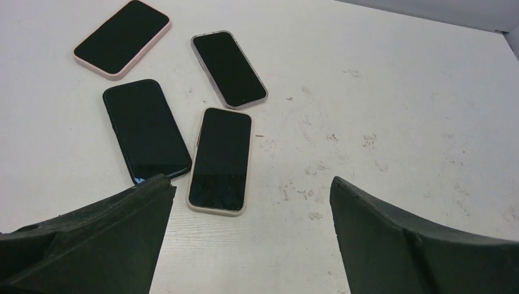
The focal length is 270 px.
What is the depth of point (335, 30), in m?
0.543
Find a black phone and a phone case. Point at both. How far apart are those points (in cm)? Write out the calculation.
Black phone: pixel (152, 144), depth ≈ 34.3 cm
Phone case: pixel (201, 209), depth ≈ 33.0 cm
Gap across the image ≈ 10.5 cm
Depth gap = 34.3 - 33.0 = 1.3 cm
Total distance = √(gap across the image² + depth gap²) = √(10.5² + 1.3²) = 10.6 cm
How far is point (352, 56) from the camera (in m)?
0.523
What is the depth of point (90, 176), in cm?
32.0
